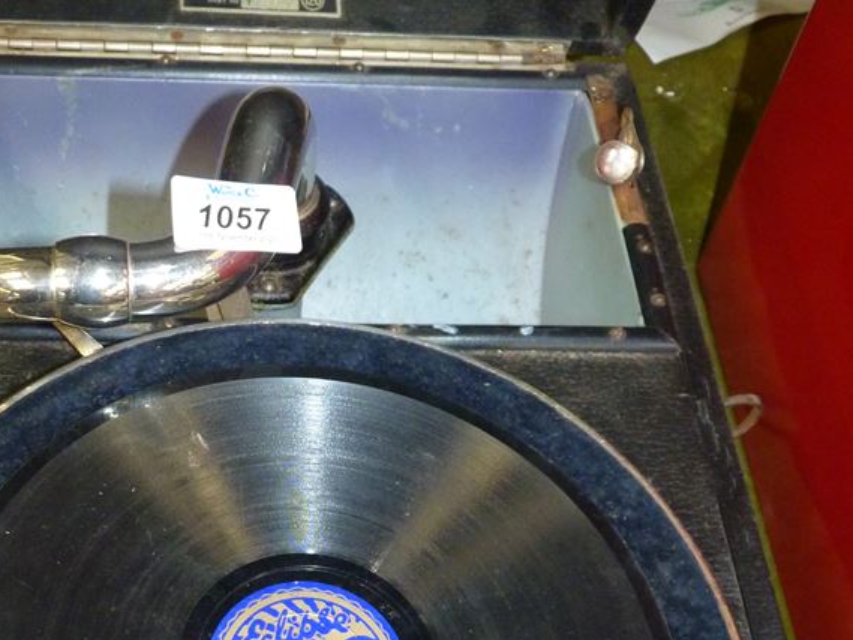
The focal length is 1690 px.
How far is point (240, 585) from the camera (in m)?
0.479
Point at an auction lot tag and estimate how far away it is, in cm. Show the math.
Pixel: (233, 216)
Endpoints: (170, 206), (300, 225)
Size in pixels = √((300 - 170)² + (225 - 206)²) = 131 px
Actual size ≈ 4.0 cm
Distance = focal length · actual size / size in pixels = 1690 · 4.0 / 131 = 51.6 cm
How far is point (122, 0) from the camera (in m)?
0.594
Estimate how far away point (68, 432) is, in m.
0.488
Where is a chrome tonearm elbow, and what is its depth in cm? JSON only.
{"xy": [158, 264], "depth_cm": 50.6}
